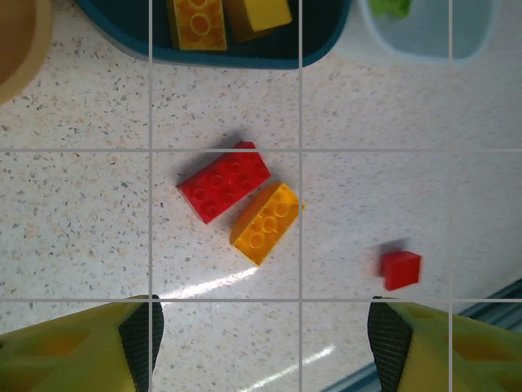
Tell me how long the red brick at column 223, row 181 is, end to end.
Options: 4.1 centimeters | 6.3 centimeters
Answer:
6.3 centimeters
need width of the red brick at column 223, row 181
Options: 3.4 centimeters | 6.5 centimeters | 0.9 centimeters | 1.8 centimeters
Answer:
3.4 centimeters
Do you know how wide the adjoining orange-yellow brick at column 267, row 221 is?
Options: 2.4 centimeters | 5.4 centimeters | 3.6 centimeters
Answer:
3.6 centimeters
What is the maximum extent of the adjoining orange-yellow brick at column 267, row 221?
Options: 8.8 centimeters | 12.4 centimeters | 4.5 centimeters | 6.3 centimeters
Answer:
6.3 centimeters
